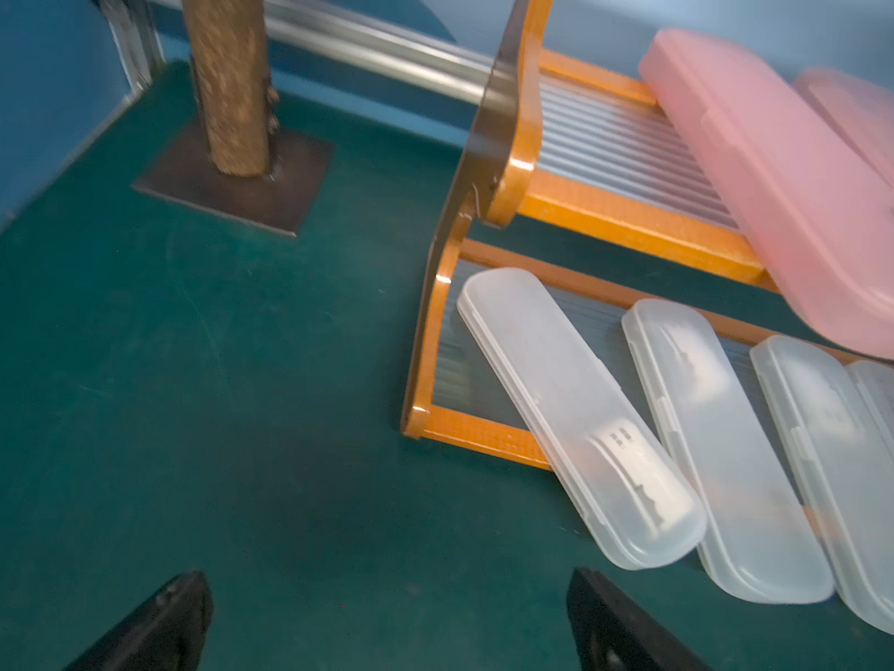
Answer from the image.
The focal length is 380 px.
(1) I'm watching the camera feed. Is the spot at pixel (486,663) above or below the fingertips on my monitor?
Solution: Below.
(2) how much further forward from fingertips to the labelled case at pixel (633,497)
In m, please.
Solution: 0.096m.
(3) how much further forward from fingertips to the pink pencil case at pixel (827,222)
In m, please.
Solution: 0.079m.
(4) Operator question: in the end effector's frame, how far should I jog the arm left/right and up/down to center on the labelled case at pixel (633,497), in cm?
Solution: Right: 13.9cm / down: 7.8cm.
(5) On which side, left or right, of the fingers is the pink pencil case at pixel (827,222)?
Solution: Right.
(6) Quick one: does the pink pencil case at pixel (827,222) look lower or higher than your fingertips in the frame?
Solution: Higher.
